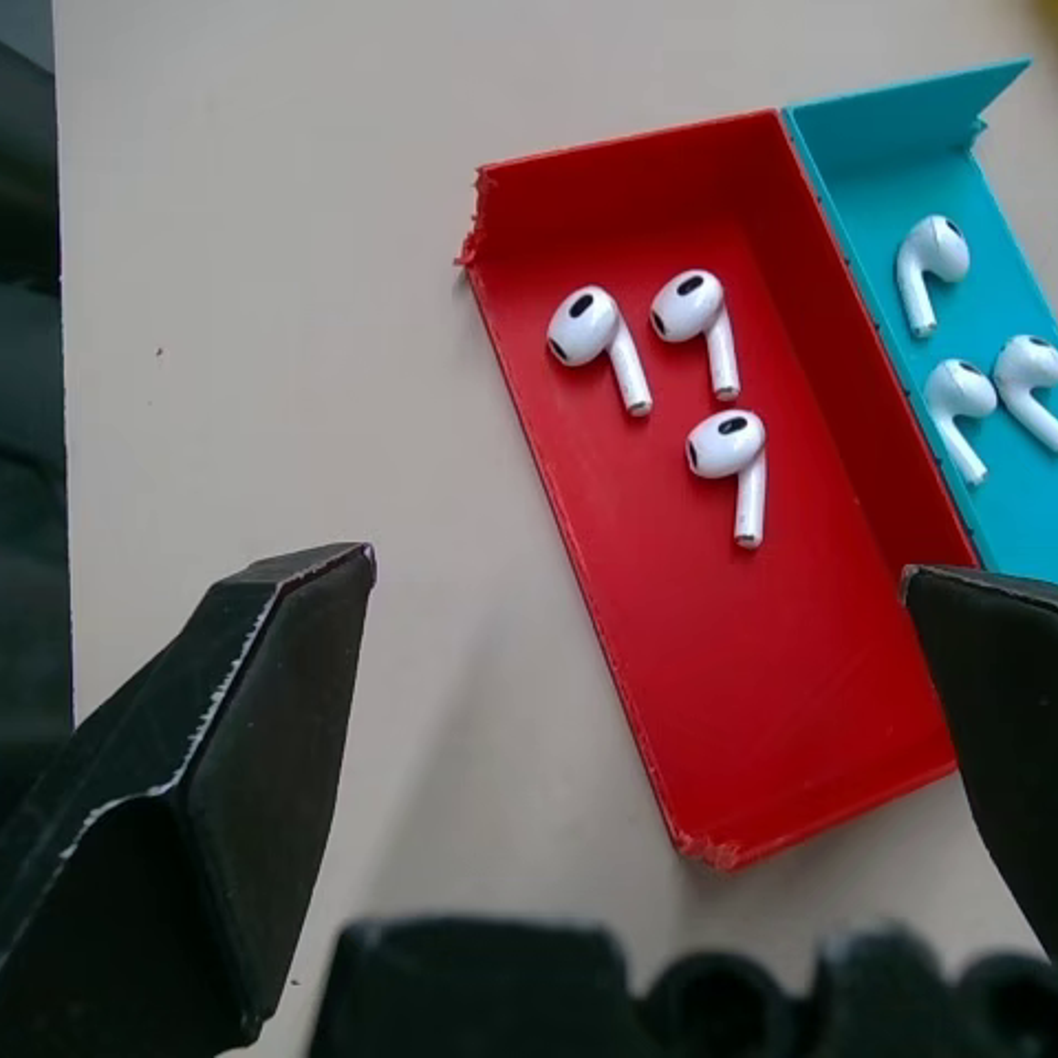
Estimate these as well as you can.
> quick one: x, y, z of the earbud from the camera in inches? axes x right, y down, z forward.
[0.0, -1.8, 7.7]
